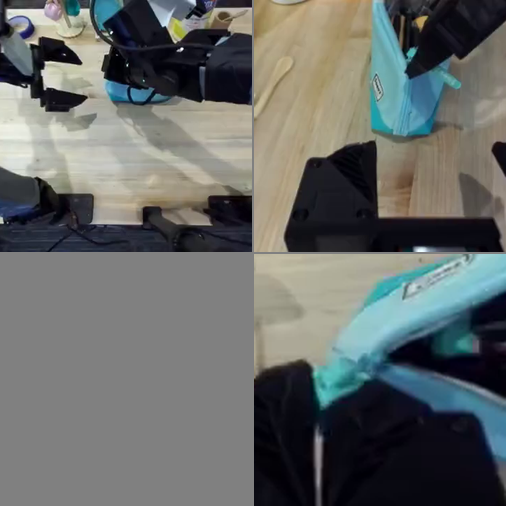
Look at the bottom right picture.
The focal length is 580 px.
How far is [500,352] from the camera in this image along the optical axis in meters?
0.249

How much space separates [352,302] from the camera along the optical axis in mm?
322

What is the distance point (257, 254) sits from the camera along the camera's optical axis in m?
0.345

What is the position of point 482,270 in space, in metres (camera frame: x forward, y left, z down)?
(0.223, -0.038, -0.041)

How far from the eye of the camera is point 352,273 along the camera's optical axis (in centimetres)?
32.2

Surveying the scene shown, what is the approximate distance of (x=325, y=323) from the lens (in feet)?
1.078

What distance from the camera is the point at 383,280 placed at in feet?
0.979

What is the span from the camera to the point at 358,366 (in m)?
0.216

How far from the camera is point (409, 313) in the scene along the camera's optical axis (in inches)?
8.68

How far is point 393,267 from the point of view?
31.2 cm
